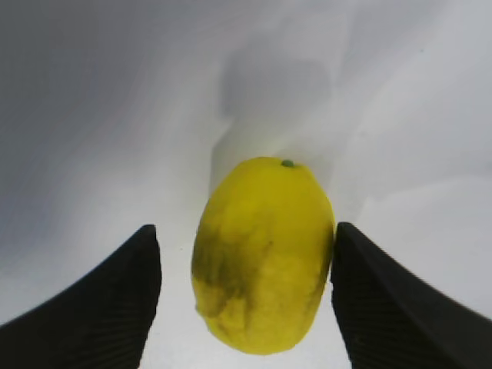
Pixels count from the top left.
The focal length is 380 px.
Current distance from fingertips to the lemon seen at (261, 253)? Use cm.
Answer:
2
